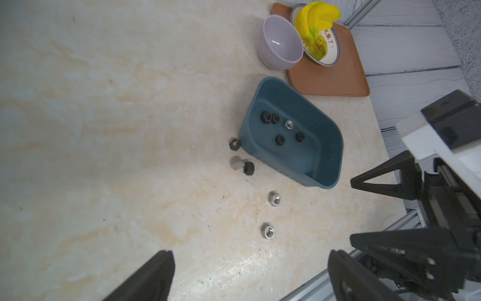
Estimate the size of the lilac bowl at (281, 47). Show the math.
Actual size ≈ 11.8 cm
Edges: (278, 70), (285, 19)
Size in the image = √((285 − 278)² + (70 − 19)²) = 51 px
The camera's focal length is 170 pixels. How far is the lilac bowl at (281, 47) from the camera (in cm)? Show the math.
Depth = focal length × actual size ÷ size in the image = 170 × 11.8 ÷ 51 = 39.3 cm
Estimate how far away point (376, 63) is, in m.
0.649
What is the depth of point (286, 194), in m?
0.377
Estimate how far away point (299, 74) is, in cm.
47.8
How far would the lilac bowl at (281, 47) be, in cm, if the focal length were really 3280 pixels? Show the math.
Depth = focal length × actual size ÷ size in the image = 3280 × 11.8 ÷ 51 = 758.9 cm
